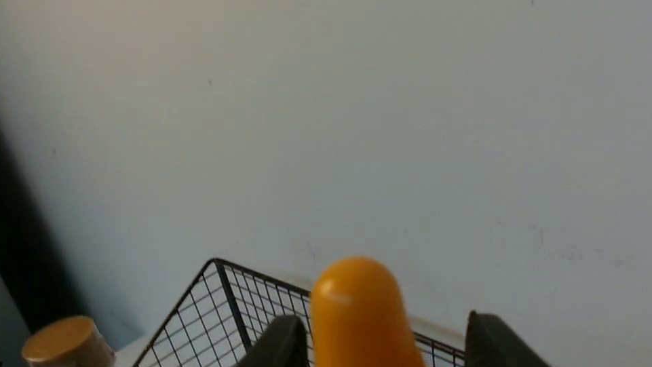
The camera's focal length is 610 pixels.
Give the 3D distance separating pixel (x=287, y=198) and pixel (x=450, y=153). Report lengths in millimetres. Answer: ~166 millimeters
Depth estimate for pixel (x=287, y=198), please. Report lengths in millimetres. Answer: ~451 millimeters
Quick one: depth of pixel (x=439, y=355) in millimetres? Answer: ~381 millimeters
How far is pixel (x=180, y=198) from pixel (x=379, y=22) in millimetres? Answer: ~333 millimeters
